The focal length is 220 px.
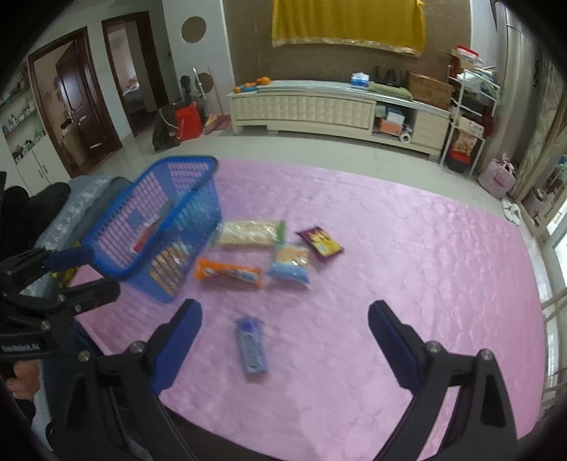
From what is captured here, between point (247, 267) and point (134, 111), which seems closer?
point (247, 267)

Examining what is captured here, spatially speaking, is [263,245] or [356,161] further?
[356,161]

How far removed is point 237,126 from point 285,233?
5.195 feet

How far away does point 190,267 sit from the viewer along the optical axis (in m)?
0.352

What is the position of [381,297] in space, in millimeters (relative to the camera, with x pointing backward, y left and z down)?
(-302, -148, 86)

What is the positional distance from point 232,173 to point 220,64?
5.635 ft

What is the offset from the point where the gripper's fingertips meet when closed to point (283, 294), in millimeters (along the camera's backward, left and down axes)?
(-189, 4, 43)

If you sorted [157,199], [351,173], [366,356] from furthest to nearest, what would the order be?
[351,173] → [157,199] → [366,356]

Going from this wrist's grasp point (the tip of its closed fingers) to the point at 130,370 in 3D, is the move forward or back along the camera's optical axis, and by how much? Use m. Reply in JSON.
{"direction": "back", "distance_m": 0.078}

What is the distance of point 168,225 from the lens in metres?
0.259

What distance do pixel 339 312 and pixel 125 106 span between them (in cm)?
331.2

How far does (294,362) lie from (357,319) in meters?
0.108

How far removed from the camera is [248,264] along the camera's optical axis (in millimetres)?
355

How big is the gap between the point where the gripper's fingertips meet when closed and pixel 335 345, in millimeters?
183

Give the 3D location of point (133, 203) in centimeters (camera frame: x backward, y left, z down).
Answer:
(-34.4, 29.6, -7.4)

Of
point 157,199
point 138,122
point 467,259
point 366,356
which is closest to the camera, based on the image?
point 366,356

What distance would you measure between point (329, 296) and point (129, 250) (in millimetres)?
382

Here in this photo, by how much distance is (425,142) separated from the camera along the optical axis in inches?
48.32

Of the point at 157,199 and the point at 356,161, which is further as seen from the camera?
the point at 356,161

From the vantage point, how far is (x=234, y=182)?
50.4 cm

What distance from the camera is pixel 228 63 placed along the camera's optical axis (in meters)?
1.392

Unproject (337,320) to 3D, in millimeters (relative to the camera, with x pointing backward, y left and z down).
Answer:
(-287, -75, 112)

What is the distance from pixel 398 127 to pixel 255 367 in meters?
1.623

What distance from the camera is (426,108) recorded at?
3.374ft

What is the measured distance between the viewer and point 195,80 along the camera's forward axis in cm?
152.8

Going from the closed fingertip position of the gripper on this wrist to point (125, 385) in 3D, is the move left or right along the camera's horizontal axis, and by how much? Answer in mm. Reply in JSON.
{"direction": "left", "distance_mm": 53}

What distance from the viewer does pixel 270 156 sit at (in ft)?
4.484
